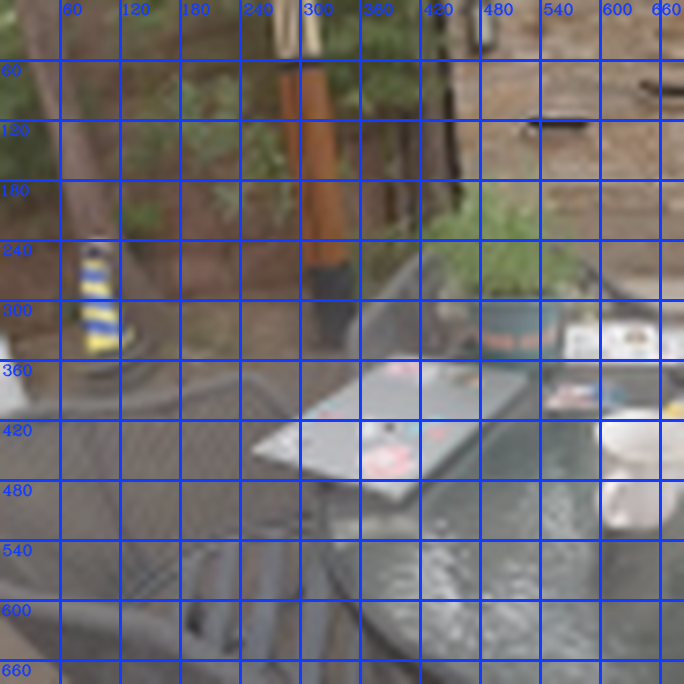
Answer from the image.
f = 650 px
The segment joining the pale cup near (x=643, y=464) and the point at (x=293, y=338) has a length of 2.9 metres.
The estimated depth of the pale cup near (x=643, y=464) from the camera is 0.5 metres.
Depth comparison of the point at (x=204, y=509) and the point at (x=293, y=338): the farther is the point at (x=293, y=338).
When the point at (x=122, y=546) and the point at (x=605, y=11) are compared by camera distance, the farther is the point at (x=605, y=11).
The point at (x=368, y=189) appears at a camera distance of 3.8 metres.
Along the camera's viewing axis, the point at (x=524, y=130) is 3.5 metres out.
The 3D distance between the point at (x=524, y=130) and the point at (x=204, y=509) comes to 3.1 metres.
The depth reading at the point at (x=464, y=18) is 3.3 metres.
